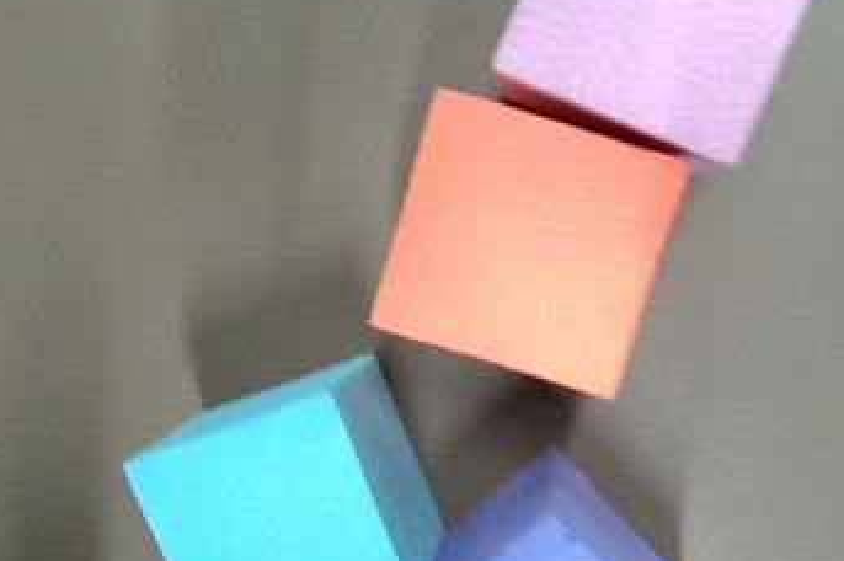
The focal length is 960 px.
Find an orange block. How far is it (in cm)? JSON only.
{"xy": [532, 234], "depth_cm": 22.6}
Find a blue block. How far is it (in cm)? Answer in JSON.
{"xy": [286, 500], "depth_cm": 24.3}
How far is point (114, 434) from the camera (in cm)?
30.4
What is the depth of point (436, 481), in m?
0.300
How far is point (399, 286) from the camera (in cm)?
23.1
